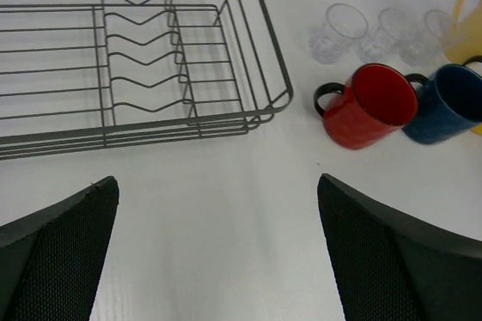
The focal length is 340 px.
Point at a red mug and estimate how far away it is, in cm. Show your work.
Position in the image: (375, 104)
Endpoints: (324, 125), (424, 76)
Span in pixels = sqrt((424 - 324)**2 + (125 - 76)**2) = 111 px
True span ~ 14.2 cm
Depth = focal length * true span / span in pixels = 340 * 14.2 / 111 = 43.5 cm
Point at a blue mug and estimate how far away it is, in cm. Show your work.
Position in the image: (453, 96)
Endpoints: (430, 77), (458, 133)
Span in pixels = sqrt((458 - 430)**2 + (133 - 77)**2) = 63 px
True span ~ 8.2 cm
Depth = focal length * true span / span in pixels = 340 * 8.2 / 63 = 44.3 cm
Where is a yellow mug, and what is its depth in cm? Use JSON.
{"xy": [470, 61], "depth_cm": 49.3}
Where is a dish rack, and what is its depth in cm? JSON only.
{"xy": [68, 55], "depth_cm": 42.6}
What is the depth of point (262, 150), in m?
0.43
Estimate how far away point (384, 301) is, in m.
0.09
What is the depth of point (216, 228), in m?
0.38
